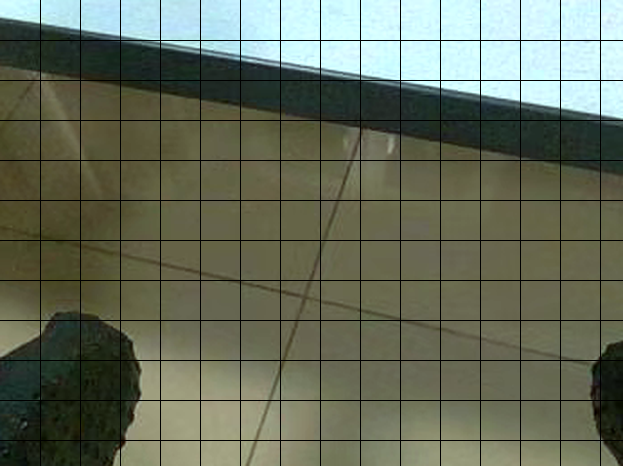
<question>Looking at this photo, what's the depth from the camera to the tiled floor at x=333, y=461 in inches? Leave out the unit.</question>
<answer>32.6</answer>
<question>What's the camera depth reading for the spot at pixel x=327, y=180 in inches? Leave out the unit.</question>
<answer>41.9</answer>
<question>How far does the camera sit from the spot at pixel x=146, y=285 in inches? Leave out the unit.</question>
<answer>38.6</answer>
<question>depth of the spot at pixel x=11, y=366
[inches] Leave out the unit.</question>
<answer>3.1</answer>
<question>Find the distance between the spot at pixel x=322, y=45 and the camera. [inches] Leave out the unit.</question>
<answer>6.5</answer>
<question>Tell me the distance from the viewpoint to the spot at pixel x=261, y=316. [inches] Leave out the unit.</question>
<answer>37.1</answer>
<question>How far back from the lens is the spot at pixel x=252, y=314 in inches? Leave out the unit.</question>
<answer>37.2</answer>
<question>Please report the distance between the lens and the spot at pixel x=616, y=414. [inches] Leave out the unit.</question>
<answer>3.7</answer>
